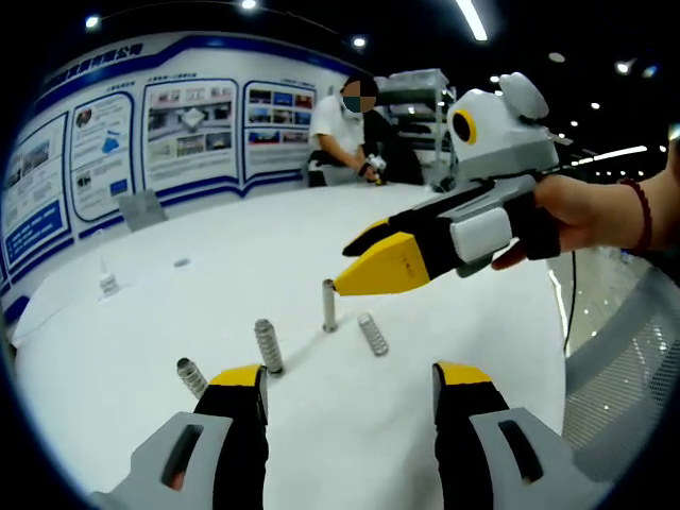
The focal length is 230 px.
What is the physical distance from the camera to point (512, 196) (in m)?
0.096

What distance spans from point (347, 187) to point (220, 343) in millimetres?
1286

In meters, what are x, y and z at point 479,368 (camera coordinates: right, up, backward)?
(0.129, -0.103, -0.171)

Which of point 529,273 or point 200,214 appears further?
point 200,214

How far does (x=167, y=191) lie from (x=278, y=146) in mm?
1279

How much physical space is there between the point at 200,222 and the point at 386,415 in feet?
2.594

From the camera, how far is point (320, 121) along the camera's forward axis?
1.261 meters

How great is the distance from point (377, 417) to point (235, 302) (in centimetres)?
22.2

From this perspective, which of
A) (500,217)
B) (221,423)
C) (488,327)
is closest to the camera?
(221,423)

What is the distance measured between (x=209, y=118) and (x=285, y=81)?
0.976 metres

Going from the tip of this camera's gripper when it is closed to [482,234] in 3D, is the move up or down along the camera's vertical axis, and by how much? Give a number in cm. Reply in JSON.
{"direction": "up", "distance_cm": 7.2}

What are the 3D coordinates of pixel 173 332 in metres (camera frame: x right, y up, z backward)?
(-0.207, -0.086, -0.203)

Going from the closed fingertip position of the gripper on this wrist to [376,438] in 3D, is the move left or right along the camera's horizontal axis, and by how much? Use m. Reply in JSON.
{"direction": "right", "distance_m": 0.018}

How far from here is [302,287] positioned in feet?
1.012

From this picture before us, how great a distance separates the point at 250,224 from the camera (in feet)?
1.974

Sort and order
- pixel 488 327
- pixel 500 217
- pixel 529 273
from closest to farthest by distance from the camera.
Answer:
pixel 500 217
pixel 488 327
pixel 529 273

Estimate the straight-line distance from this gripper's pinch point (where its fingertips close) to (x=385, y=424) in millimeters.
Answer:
70

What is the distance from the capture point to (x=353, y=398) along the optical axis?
15.6cm

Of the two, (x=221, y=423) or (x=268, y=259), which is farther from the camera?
(x=268, y=259)

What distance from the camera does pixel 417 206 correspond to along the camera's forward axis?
0.179 meters

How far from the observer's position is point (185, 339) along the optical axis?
0.645 feet

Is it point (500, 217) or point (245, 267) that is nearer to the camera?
point (500, 217)

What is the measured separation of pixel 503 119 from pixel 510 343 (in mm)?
225

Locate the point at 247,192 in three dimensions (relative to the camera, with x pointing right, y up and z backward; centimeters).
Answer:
(-102.4, 70.3, -210.6)

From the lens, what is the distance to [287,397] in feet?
0.504

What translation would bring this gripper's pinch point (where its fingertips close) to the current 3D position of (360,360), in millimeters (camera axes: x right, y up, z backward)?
(10, -34, -78)

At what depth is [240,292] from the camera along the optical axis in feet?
0.952
